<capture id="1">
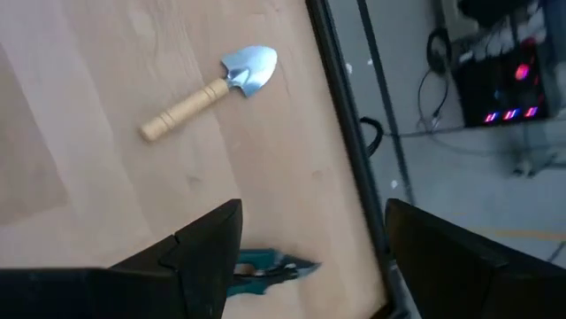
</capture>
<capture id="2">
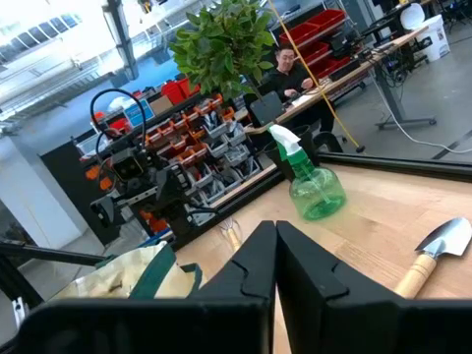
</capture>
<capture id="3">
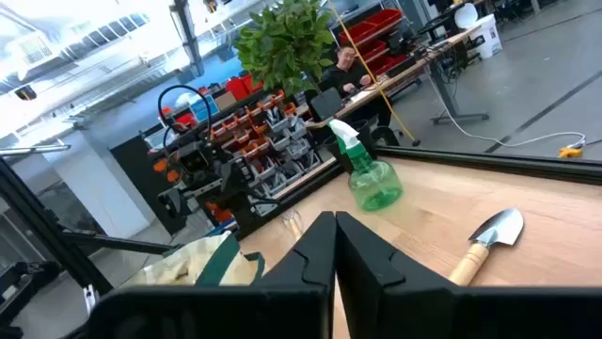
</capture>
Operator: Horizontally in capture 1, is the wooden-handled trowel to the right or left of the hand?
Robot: left
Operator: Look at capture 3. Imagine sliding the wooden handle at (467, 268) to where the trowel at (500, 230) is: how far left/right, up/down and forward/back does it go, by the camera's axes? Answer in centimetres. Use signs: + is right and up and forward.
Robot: [5.2, 3.3, 2.8]
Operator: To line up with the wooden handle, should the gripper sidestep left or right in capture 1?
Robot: left
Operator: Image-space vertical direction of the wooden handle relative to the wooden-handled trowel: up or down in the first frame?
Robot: down
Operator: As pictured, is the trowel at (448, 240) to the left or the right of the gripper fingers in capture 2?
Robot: right
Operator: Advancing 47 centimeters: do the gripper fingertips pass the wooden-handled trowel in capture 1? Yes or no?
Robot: Yes
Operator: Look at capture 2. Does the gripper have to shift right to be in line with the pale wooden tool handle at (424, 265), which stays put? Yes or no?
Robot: Yes
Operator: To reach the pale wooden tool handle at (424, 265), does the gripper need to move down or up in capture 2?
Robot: down
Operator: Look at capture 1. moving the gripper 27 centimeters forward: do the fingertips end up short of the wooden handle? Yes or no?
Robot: No
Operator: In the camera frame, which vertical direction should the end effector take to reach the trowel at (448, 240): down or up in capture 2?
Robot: down
